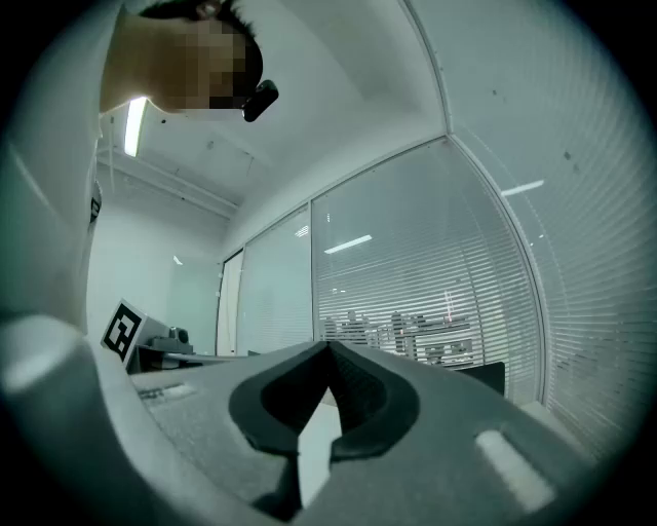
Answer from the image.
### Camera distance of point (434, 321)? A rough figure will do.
~62 cm

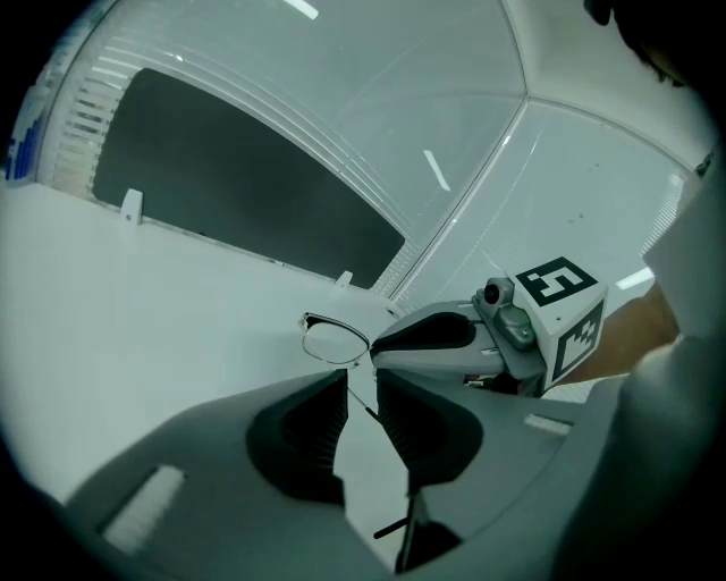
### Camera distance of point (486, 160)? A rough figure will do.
~63 cm

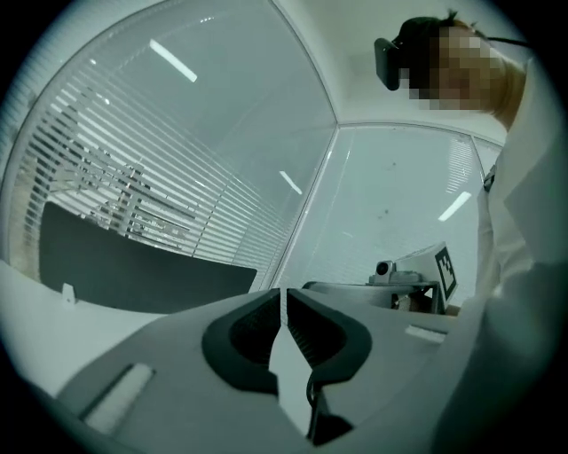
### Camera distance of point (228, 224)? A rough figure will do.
~51 cm

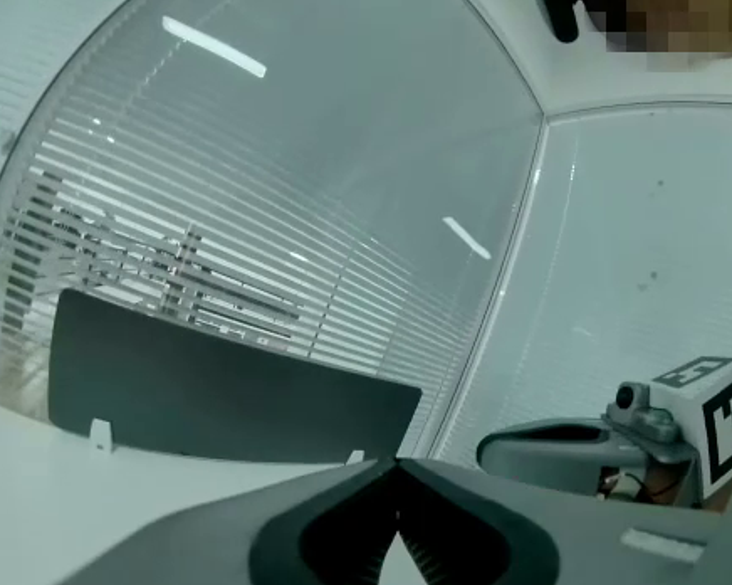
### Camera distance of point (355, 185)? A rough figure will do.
~54 cm

